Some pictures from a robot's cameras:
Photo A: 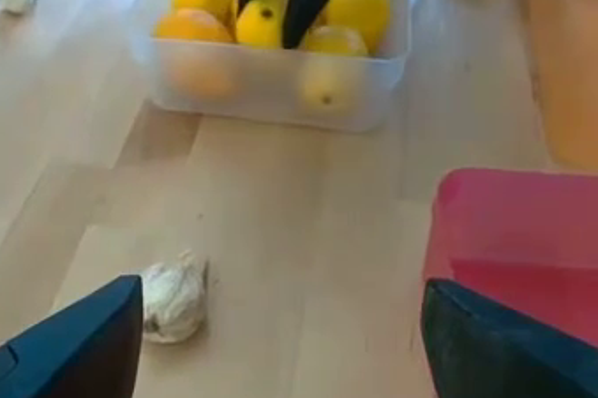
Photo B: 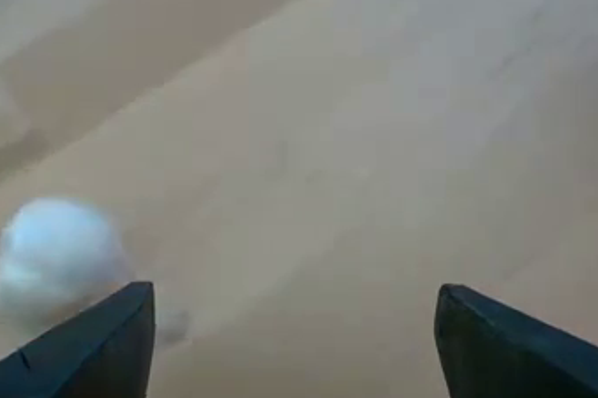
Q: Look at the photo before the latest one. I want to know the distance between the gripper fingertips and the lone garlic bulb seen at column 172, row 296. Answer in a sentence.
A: The straight-line distance between the gripper tips and the lone garlic bulb seen at column 172, row 296 is 17.8 cm.
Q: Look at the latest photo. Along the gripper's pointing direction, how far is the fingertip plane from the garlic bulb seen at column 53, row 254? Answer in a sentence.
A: The gripper's remaining advance to be level with the garlic bulb seen at column 53, row 254 is 6.3 cm.
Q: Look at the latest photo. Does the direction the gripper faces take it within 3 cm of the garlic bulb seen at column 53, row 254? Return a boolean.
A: False
